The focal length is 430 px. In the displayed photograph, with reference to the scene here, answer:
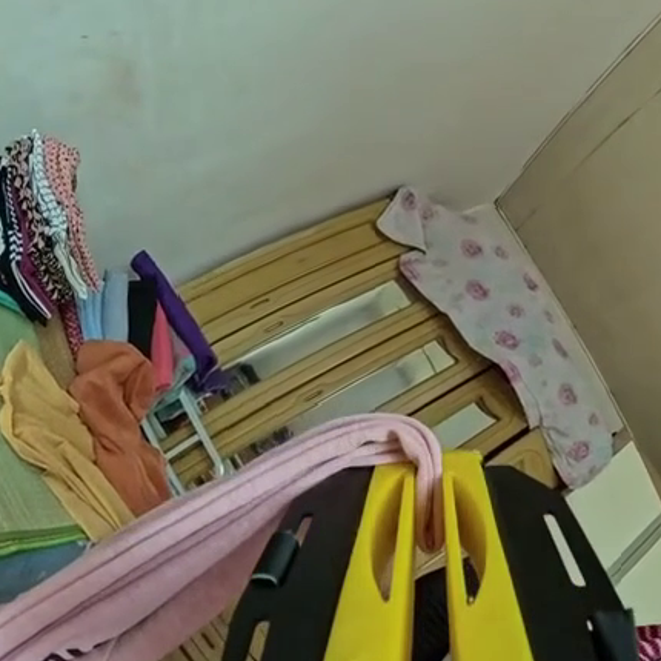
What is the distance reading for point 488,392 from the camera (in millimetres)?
2017

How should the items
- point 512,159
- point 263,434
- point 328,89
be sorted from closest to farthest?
1. point 328,89
2. point 263,434
3. point 512,159

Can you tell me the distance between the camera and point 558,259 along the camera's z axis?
2.843 meters

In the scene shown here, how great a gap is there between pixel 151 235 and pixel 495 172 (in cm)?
219.5

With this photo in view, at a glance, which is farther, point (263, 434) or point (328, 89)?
point (263, 434)

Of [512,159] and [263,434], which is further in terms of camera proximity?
[512,159]

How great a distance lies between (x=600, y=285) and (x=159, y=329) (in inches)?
101.54

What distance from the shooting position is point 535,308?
2206 millimetres

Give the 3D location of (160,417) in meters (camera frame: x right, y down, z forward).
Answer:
(-0.750, 0.335, 1.834)

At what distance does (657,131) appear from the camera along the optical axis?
6.167 ft

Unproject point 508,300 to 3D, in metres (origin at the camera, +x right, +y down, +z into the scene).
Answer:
(0.913, -0.191, 2.183)

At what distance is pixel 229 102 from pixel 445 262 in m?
1.324

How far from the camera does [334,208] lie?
2307 millimetres

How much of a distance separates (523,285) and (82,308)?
6.825 ft

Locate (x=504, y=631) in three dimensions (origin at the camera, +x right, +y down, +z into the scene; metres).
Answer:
(0.029, 0.050, 0.057)

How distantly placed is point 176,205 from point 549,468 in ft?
6.697

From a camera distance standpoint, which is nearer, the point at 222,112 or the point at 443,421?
the point at 222,112

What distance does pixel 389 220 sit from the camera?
90.44 inches

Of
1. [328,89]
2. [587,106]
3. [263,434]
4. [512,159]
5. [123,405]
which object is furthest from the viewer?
[512,159]

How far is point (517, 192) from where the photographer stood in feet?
9.919

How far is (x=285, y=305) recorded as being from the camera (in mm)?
2093

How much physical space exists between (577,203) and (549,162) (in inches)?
14.03

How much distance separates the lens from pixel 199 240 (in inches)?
76.40
